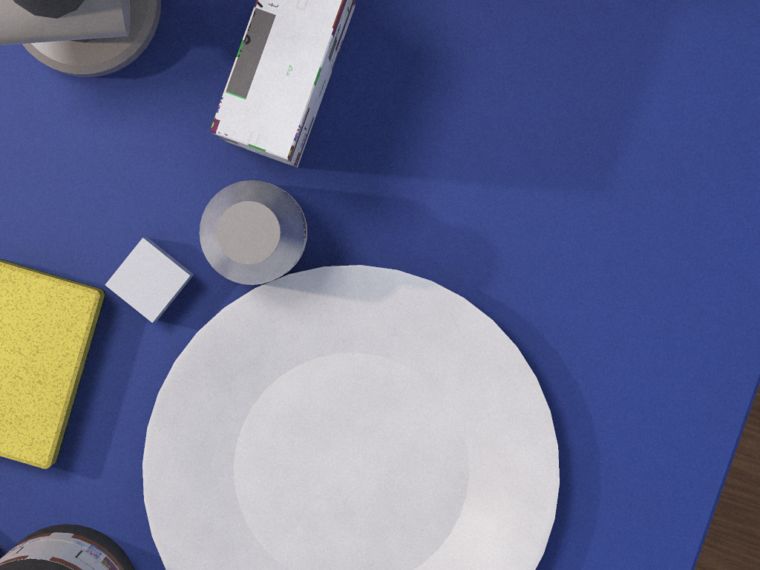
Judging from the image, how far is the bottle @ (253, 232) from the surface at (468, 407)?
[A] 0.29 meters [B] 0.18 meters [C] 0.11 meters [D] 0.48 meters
[B]

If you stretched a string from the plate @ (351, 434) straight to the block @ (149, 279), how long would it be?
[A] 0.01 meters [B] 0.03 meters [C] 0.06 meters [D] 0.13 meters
[D]

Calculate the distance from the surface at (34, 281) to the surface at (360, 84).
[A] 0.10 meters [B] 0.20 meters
[B]

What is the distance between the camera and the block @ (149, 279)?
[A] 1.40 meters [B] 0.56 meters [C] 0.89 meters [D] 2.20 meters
[A]

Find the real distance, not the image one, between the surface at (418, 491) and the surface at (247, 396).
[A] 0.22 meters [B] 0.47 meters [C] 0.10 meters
[C]

